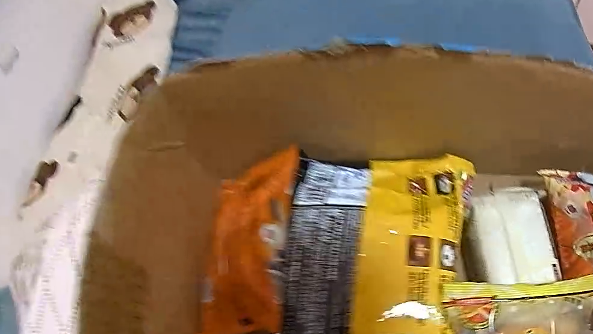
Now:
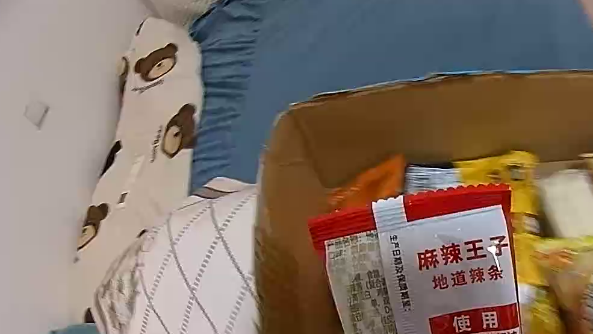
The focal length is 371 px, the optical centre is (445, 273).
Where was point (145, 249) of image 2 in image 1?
[52, 225]
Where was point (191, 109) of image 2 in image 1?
[154, 72]
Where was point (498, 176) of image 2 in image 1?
[421, 186]
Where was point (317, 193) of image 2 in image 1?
[201, 185]
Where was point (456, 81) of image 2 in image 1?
[372, 53]
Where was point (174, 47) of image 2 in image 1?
[152, 5]
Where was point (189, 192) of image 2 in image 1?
hidden
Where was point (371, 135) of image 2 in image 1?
[262, 119]
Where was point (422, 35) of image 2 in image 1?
[400, 23]
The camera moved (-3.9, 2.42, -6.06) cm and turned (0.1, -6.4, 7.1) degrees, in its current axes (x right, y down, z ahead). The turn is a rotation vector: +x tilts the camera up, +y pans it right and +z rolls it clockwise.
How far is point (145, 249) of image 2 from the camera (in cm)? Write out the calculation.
In image 1: (52, 225)
Lens distortion: too large to triangulate
Depth by eye ≈ 29.8 cm
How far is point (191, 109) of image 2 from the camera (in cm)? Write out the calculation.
In image 1: (154, 72)
Lens distortion: too large to triangulate
Depth by eye ≈ 76.7 cm
